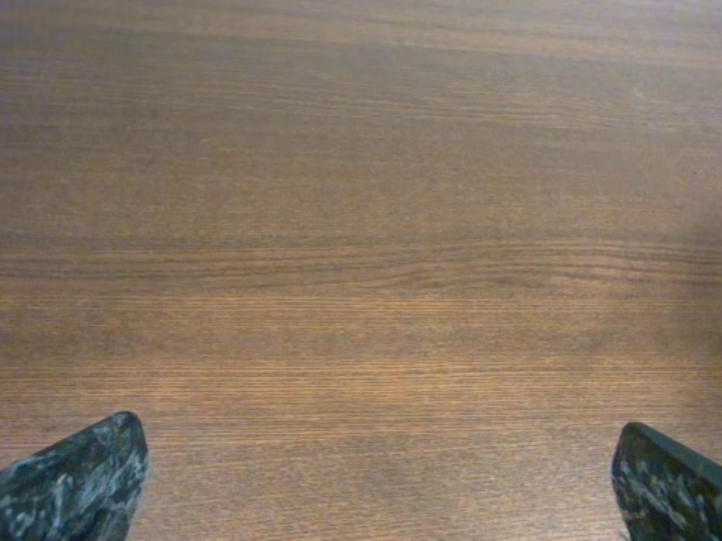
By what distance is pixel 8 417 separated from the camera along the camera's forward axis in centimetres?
28.3

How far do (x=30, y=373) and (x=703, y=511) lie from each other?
1.097 feet

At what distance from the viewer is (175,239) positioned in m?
0.35

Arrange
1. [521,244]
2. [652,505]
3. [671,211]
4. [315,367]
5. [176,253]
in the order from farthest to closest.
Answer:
[671,211]
[521,244]
[176,253]
[315,367]
[652,505]

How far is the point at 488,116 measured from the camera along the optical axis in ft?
1.45

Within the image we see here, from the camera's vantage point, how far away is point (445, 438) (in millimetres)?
293

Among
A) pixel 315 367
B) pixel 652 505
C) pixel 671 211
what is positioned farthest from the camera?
pixel 671 211

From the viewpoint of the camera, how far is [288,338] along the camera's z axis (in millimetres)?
319

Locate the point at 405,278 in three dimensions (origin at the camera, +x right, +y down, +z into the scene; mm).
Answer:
(32, 6, 348)

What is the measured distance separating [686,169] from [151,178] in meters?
0.46

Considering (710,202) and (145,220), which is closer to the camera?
(145,220)

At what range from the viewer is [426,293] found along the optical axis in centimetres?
34.3

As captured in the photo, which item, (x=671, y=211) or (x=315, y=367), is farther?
(x=671, y=211)

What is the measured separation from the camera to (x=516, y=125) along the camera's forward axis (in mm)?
440

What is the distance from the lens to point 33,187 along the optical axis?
1.197 ft

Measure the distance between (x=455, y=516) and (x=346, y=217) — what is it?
8.47 inches

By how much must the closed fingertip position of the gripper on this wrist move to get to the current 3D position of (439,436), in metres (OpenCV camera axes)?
(0.043, 0.067, 0.198)

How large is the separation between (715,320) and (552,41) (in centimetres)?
33.4

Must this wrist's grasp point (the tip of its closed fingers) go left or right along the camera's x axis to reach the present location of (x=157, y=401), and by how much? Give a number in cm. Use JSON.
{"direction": "left", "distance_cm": 12.4}

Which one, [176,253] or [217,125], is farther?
[217,125]

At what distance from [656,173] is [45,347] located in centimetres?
49.0

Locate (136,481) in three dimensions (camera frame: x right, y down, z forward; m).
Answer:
(-0.042, 0.040, 0.094)

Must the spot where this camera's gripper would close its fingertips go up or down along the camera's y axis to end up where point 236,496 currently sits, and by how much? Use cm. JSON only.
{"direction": "down", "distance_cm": 9.0}

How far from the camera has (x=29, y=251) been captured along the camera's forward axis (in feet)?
1.11

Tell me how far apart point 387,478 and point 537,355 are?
0.426ft

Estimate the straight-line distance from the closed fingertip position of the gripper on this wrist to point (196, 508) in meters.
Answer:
0.21

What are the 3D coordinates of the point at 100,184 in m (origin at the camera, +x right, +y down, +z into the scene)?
(-0.192, -0.064, 0.370)
